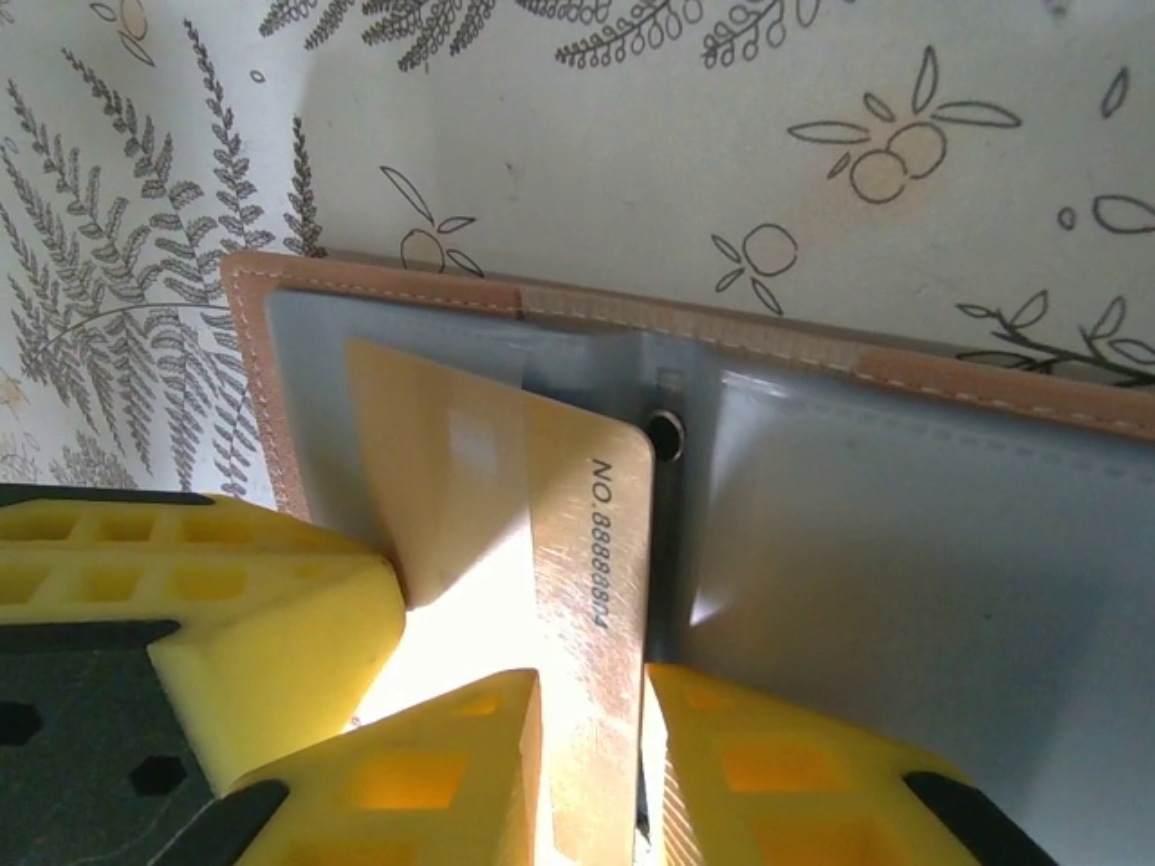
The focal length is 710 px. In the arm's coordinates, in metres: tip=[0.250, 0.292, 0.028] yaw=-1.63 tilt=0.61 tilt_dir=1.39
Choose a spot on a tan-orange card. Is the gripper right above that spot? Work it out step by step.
Tan-orange card: at (475, 475)
Going straight down, the gripper lands at: (608, 682)
Gap right in the image ≈ -0.023 m
Gap up in the image ≈ 0.026 m
Image right, in the arm's axes = (cos(yaw), sin(yaw)) = (cos(-1.63), sin(-1.63)) = (-0.059, -0.998)
Image up, in the arm's axes = (-sin(yaw), cos(yaw)) = (0.998, -0.059)
Move = gap right × image right + gap up × image up = -0.023 × (-0.059, -0.998) + 0.026 × (0.998, -0.059) = (0.027, 0.021) m
New position = tip + move = (0.250, 0.292) + (0.027, 0.021) = (0.277, 0.313) m
Length of the move = √(0.027² + 0.021²) = 0.034 m
Lined up (within 0.02 m)? 0.034 ≥ 0.02, so no
